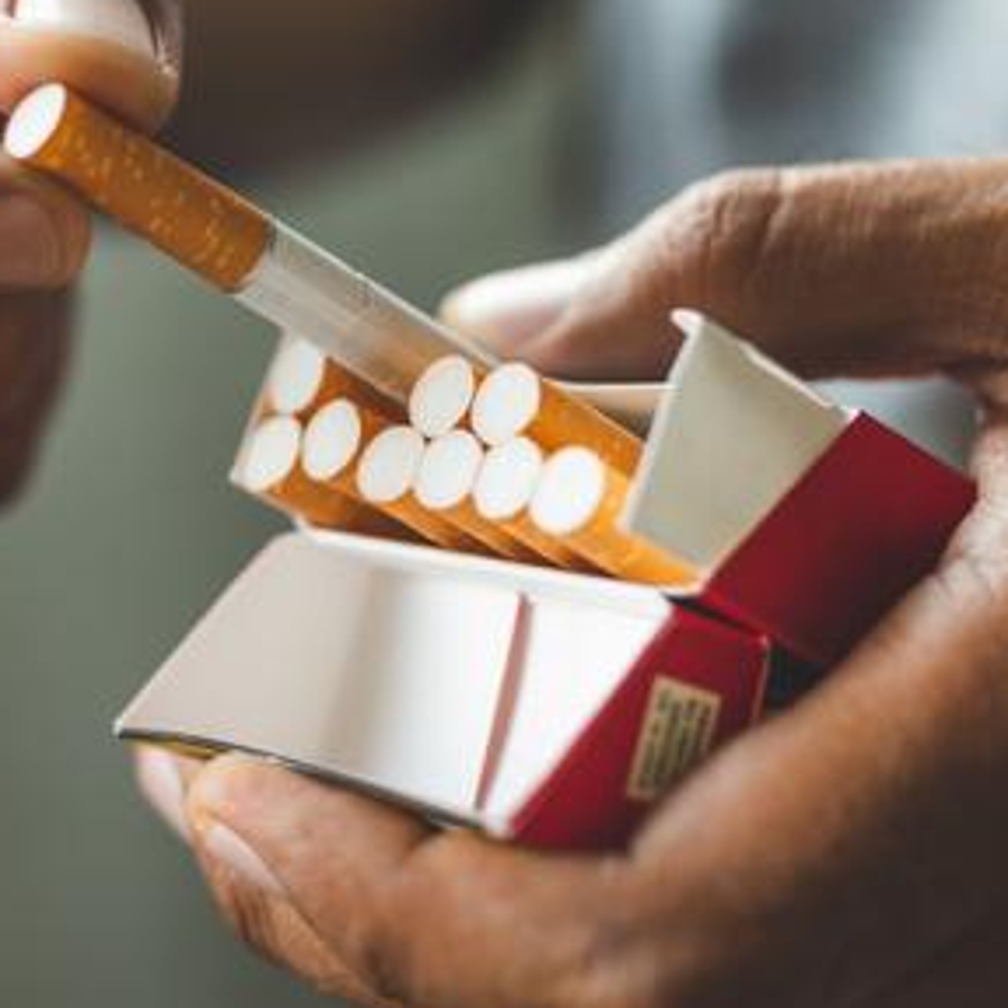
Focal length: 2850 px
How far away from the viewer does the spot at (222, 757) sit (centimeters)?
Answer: 28.3 cm
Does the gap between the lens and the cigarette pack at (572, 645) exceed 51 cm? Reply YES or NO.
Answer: NO
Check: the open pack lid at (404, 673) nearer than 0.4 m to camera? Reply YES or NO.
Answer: YES
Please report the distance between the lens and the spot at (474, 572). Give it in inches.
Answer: 11.1 in
